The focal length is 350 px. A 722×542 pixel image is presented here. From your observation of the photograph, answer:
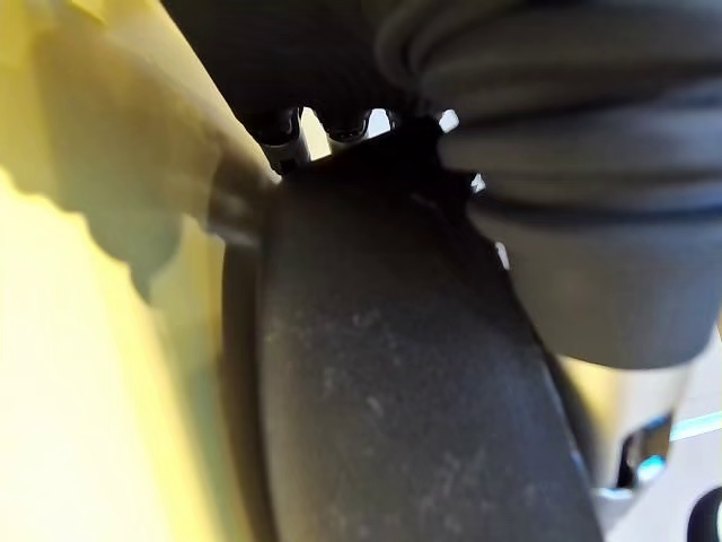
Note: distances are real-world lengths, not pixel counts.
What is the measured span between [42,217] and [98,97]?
0.040 m

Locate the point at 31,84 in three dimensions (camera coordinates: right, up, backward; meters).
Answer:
(-0.088, 0.054, -0.091)

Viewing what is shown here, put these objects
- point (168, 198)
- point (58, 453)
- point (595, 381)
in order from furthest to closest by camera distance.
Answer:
1. point (168, 198)
2. point (58, 453)
3. point (595, 381)

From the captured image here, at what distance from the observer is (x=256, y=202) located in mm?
130

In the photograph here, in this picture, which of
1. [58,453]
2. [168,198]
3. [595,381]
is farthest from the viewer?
[168,198]

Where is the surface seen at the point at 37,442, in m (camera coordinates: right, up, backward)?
(-0.077, -0.035, -0.082)

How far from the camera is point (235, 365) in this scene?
106 millimetres

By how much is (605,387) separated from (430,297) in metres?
0.034

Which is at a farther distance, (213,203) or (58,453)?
(213,203)

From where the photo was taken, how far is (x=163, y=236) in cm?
10.8

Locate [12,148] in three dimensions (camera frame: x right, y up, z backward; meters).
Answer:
(-0.088, 0.035, -0.087)

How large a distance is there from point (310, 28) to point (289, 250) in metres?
0.046

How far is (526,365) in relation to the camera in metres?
0.064

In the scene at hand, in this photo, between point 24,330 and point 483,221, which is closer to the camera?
point 483,221

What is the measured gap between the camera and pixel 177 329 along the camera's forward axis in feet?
0.341

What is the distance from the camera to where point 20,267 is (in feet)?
0.280

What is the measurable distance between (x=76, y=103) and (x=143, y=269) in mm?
49

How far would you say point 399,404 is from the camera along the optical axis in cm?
6.3

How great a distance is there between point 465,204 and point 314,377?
50 mm

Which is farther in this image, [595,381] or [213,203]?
[213,203]

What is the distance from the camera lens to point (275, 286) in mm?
86

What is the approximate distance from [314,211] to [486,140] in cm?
5.0

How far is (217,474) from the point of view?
0.094 m
